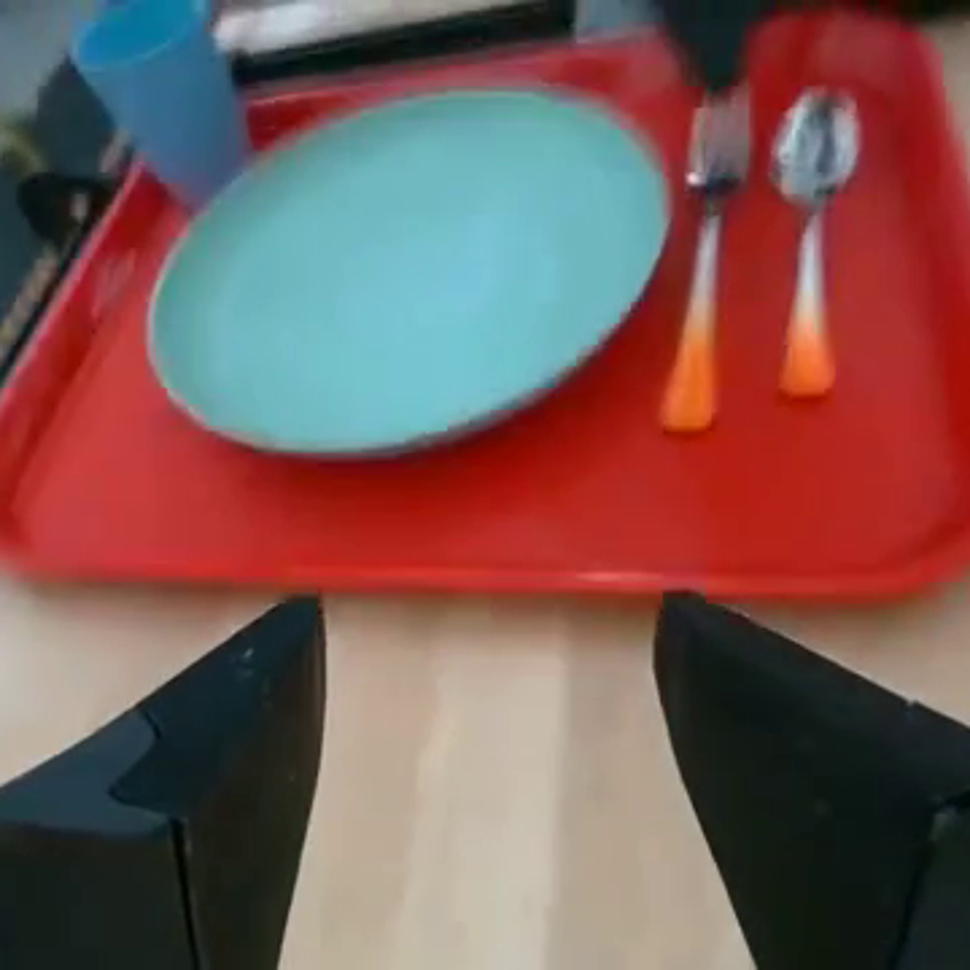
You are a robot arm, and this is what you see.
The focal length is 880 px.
Which direction, left or right, aligns the end effector with the rounded silver bowl at pixel 809,230?

right

Does the robot need to move its hand up or down, as its camera sees things, to point at the rounded silver bowl at pixel 809,230?

up

Estimate how much forward motion is left before the fingertips come level with the rounded silver bowl at pixel 809,230. [centimetres] Digits only.

30.7

